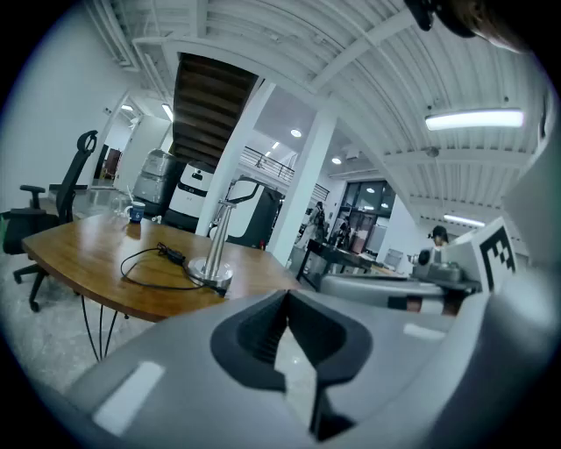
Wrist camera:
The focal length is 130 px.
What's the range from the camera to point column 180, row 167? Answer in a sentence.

From the look of it, point column 180, row 167 is 1.86 metres from the camera.

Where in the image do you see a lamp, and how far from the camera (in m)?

column 216, row 248, 0.37 metres

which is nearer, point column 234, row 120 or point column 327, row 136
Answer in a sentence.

Between point column 234, row 120 and point column 327, row 136, the one closer to the camera is point column 327, row 136.

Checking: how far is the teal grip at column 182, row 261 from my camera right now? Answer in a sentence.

There isn't a teal grip in this view.

